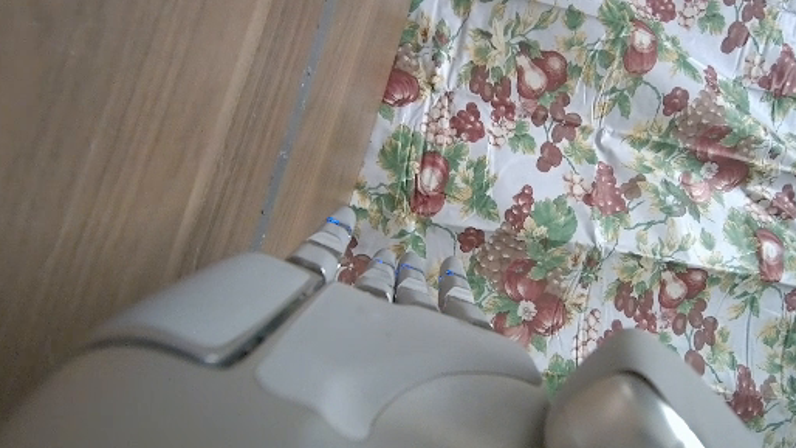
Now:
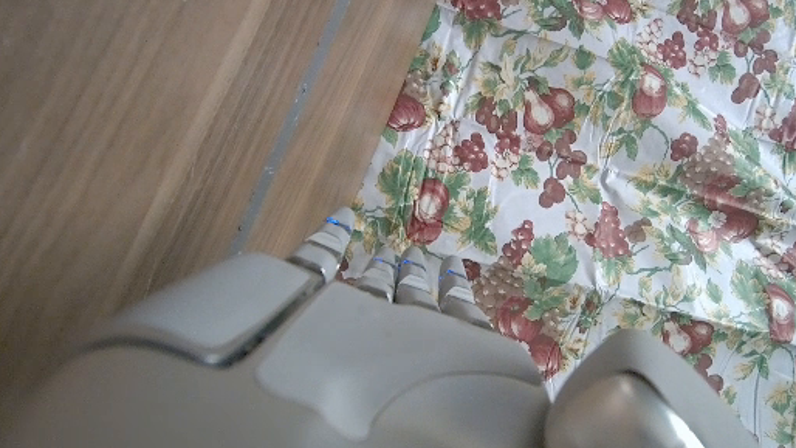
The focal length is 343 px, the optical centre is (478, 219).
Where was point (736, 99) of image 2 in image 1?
[725, 49]
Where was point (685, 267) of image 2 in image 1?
[679, 218]
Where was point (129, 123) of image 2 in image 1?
[169, 119]
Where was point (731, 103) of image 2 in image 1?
[721, 53]
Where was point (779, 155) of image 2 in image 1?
[768, 103]
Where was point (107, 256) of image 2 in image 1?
[161, 243]
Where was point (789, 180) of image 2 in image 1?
[777, 126]
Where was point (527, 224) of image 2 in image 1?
[526, 189]
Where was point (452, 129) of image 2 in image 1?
[447, 101]
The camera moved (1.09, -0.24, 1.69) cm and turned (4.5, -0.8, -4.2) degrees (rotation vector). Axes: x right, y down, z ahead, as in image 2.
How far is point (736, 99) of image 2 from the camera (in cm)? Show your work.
Same point in image 1: (725, 49)
Lens distortion: small, but non-square pixels can throw off triangulation
Depth by eye ≈ 61.9 cm
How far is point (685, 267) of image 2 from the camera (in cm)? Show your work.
Same point in image 1: (679, 218)
Lens distortion: small
Corrected for the turn = (679, 218) rotated by (-4.5, 0.8, 4.2) degrees = (685, 260)
Shift in y = 260 - 267 = -7 px, too small to triangulate
Depth by eye ≈ 56.8 cm
